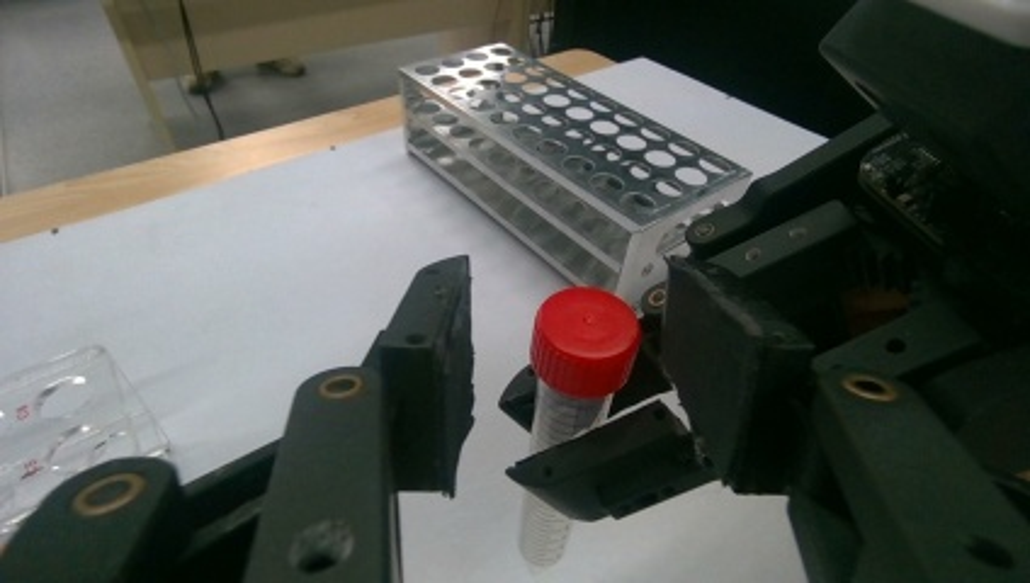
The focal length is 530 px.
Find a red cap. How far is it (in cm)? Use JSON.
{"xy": [584, 346], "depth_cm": 9.9}
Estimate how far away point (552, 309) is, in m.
0.11
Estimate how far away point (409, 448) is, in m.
0.08
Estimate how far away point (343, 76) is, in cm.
216.3
